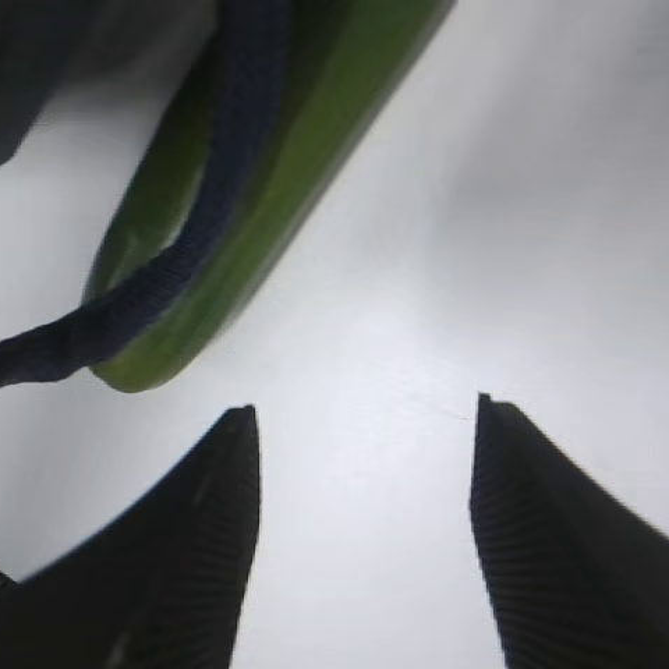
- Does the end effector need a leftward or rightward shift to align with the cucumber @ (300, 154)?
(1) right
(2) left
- 2
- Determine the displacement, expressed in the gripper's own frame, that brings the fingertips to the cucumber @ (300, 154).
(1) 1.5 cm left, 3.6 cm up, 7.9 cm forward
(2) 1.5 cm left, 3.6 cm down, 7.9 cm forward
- 1
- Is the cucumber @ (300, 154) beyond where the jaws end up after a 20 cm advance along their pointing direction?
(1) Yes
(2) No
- 2
